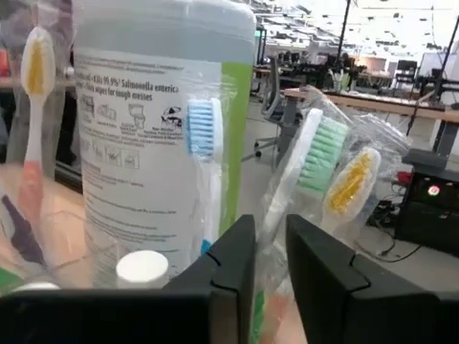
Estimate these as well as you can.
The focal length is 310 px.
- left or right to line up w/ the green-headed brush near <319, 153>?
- right
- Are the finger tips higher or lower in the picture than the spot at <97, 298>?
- higher
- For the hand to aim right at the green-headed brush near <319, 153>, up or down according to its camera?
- up
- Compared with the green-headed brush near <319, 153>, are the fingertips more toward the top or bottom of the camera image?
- bottom
